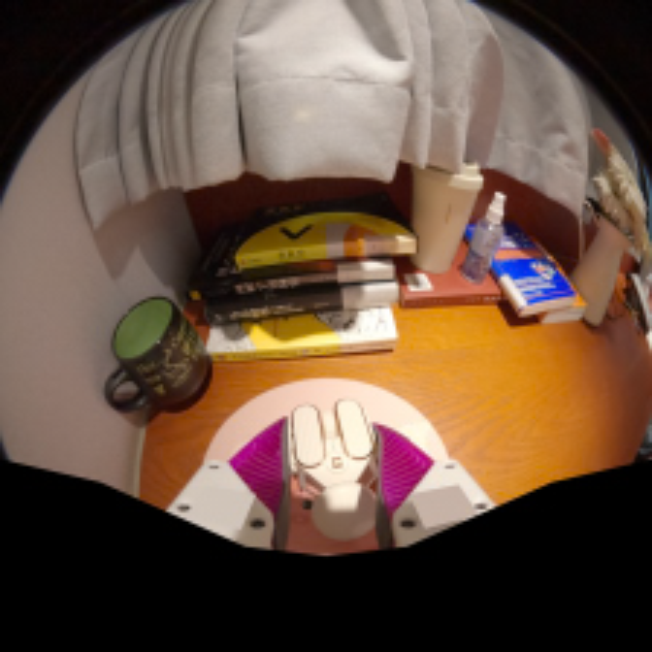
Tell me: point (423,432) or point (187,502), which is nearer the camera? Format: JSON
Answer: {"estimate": "point (187,502)"}
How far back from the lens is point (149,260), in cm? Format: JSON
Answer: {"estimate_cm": 25.9}
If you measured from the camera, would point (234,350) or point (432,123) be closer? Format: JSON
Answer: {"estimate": "point (432,123)"}
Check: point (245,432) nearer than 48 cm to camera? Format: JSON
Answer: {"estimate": true}
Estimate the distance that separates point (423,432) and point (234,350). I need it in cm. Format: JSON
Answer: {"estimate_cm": 21.2}
